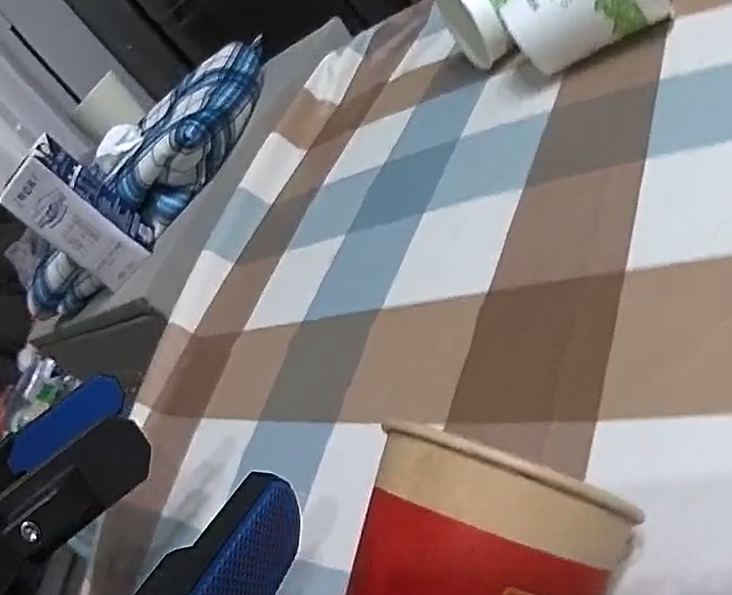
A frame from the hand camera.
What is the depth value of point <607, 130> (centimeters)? ~28.3 cm
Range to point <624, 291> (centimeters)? ~21.7 cm
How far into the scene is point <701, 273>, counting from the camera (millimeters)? ~197 mm
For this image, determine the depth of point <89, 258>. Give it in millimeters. ~491 mm
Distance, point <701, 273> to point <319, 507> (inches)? ~6.9 in
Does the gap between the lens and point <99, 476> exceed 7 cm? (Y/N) Y
